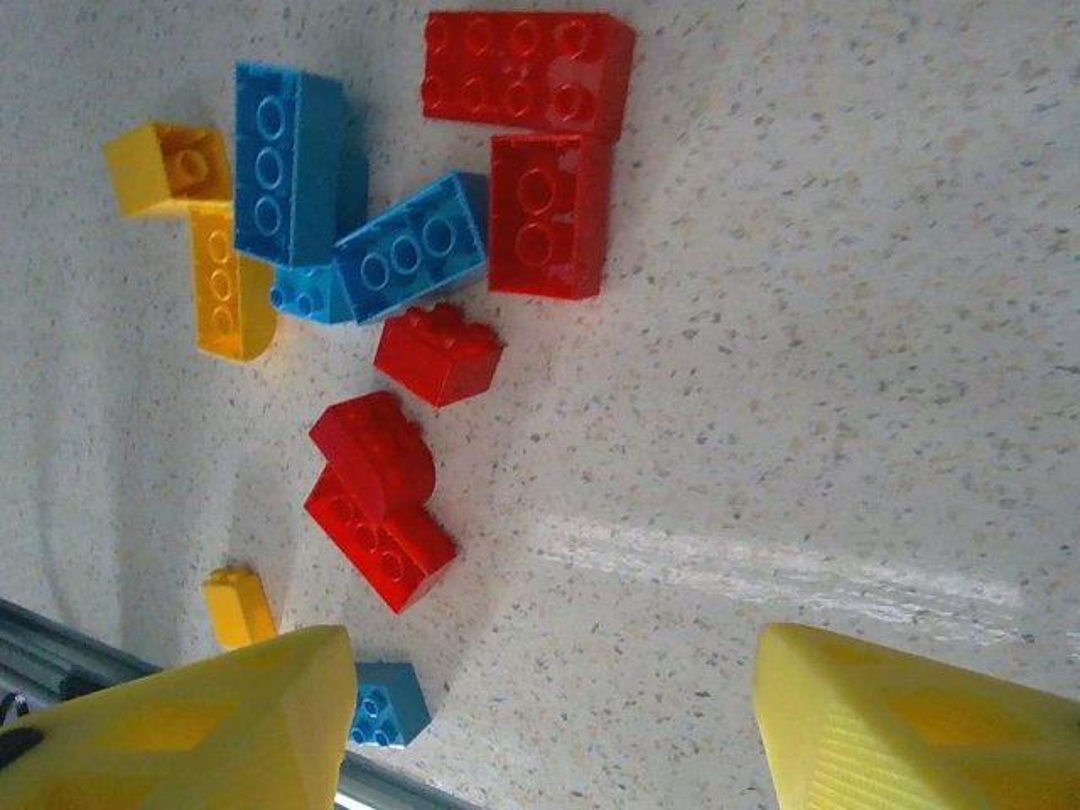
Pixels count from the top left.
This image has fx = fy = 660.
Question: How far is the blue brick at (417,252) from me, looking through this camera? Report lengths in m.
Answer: Around 0.225 m

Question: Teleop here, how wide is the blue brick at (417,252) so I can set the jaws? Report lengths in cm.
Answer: Around 3.3 cm

